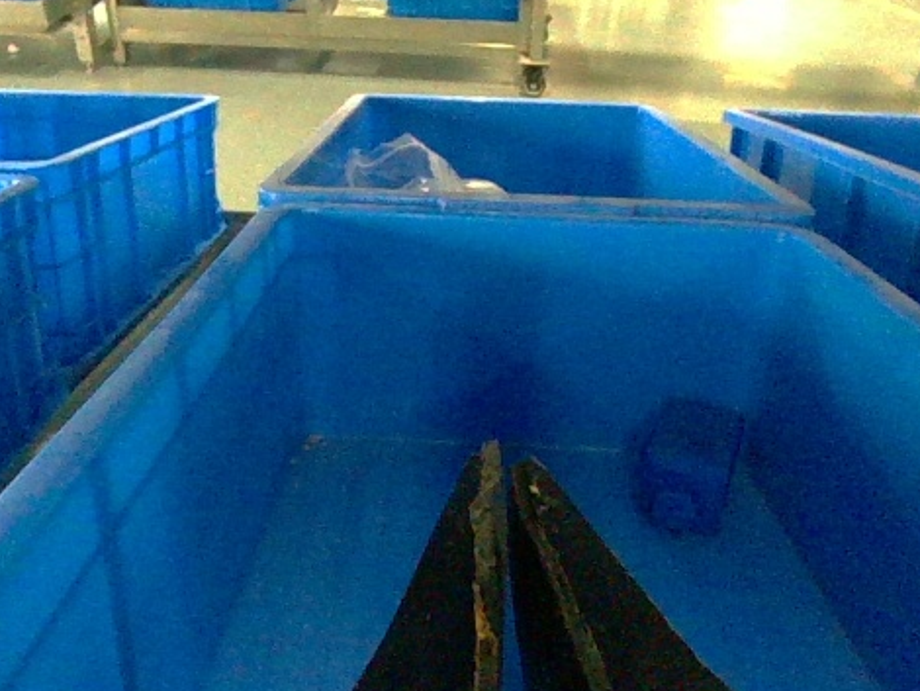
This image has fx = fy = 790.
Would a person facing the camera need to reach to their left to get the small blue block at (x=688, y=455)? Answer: yes
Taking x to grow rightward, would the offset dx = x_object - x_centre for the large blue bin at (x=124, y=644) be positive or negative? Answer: negative
